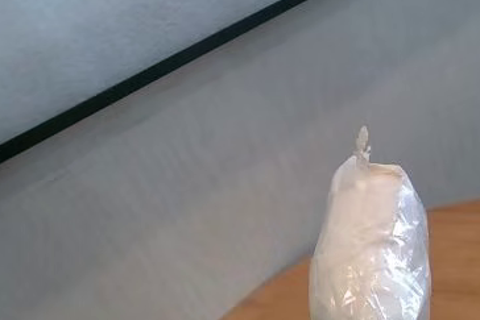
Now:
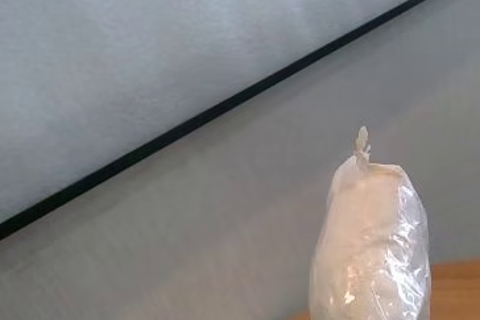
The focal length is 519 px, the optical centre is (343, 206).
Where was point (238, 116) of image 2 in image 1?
[277, 28]
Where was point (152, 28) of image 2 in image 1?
out of view
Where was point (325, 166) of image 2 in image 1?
[368, 89]
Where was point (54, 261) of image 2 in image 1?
[85, 174]
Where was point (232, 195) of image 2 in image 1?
[270, 115]
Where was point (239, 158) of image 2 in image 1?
[278, 75]
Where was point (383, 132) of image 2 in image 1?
[432, 54]
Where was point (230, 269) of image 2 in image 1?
[265, 193]
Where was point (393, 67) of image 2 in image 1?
out of view
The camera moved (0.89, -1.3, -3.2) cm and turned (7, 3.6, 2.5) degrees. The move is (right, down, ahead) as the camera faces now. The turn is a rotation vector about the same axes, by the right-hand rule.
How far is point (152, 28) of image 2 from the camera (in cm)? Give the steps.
Same point in image 1: out of view, so can't triangulate
Depth ≈ 46.5 cm
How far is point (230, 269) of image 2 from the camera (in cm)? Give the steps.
Same point in image 1: (265, 193)
Lens distortion: small
Without the rotation = (265, 193) rotated by (-7, -3.6, -2.5) degrees = (232, 261)
Disparity in y = 261 - 269 = -8 px, too small to triangulate
Depth ≈ 56.0 cm
